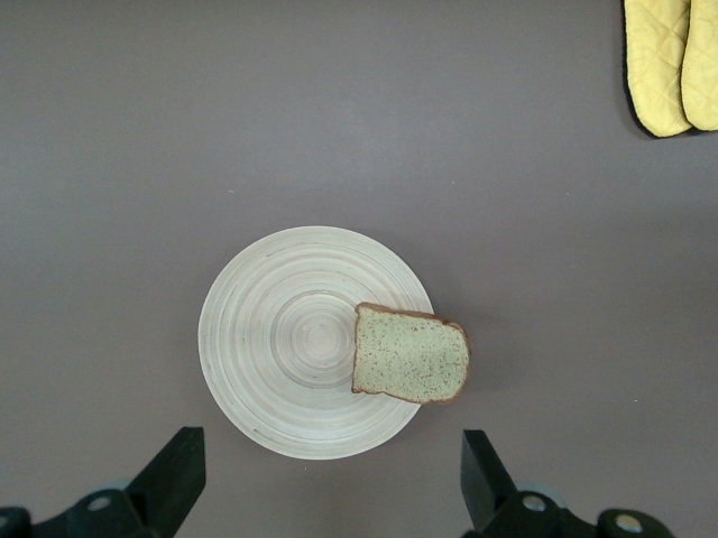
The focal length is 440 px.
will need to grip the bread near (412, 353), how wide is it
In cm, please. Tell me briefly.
Somewhere near 14 cm.
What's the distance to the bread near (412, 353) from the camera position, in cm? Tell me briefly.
The camera is 52 cm from the bread near (412, 353).
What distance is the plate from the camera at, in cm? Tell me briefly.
56 cm.
